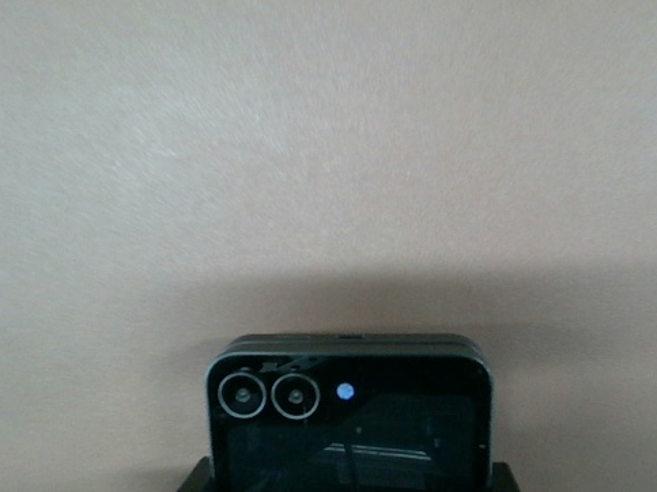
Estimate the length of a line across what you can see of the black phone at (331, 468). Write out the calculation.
Actual size ≈ 7.0 cm
Opposite edges: (214, 468), (490, 468)
Size in the image = 490 − 214 = 276 px
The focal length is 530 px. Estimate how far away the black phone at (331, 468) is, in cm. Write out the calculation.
Depth = focal length × actual size / size in the image = 530 × 7.0 / 276 = 13.4 cm
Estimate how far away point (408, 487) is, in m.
0.13
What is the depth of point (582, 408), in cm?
17.1
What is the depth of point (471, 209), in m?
0.16
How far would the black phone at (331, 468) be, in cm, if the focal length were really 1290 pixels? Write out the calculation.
Depth = focal length × actual size / size in the image = 1290 × 7.0 / 276 = 32.7 cm
